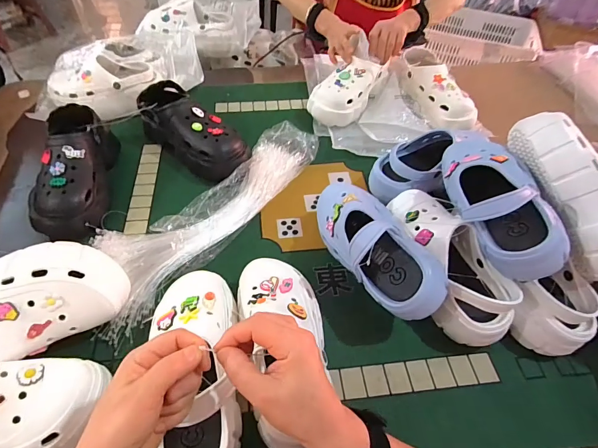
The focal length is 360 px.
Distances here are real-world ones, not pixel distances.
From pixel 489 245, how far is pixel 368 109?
48.0 centimetres

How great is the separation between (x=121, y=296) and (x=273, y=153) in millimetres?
384

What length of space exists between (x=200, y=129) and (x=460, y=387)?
60.0 centimetres

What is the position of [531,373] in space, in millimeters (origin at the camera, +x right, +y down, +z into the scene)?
(324, 209, 498)

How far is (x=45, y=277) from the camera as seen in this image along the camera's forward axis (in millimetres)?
441

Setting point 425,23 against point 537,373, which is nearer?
point 537,373

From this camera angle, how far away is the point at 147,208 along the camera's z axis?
66.6 cm

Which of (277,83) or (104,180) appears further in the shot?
(277,83)

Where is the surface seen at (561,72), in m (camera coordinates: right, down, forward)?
(0.739, -0.428, 1.004)

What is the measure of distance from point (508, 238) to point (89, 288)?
1.784 feet

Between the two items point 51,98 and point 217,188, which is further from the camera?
point 51,98

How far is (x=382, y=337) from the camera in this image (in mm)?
520

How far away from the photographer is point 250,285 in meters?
0.48

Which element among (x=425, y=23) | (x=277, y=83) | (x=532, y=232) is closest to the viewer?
(x=532, y=232)

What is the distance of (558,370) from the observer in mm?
501

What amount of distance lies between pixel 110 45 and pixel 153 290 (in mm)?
582

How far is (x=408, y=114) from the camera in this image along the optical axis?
79.1 cm

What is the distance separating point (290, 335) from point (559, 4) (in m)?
2.48

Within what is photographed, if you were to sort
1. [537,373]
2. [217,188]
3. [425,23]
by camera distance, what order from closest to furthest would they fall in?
[537,373] < [217,188] < [425,23]

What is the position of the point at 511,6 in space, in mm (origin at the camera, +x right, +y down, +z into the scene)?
(1246, -1276, 2092)

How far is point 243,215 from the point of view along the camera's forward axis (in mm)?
629

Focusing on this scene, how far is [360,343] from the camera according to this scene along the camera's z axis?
51.2 centimetres

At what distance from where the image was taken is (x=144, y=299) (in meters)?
0.53
